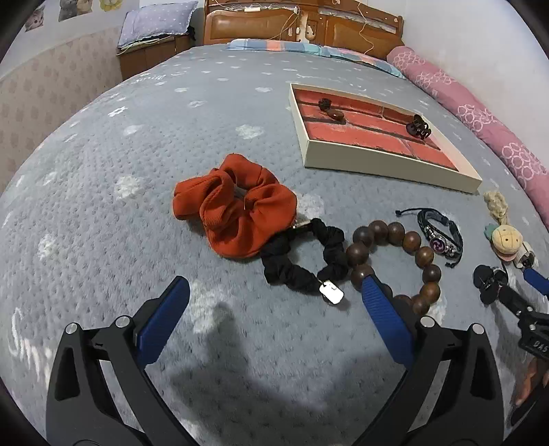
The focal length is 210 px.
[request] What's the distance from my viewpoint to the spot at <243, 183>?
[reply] 6.7 inches
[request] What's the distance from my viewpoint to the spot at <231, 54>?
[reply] 34.5 inches
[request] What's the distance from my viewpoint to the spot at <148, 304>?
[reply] 3.0 inches
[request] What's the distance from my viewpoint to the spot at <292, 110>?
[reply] 12.2 inches
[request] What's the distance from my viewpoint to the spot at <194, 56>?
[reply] 32.8 inches
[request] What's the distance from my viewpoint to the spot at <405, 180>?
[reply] 9.4 inches
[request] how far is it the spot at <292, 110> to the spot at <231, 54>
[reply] 37.3 inches
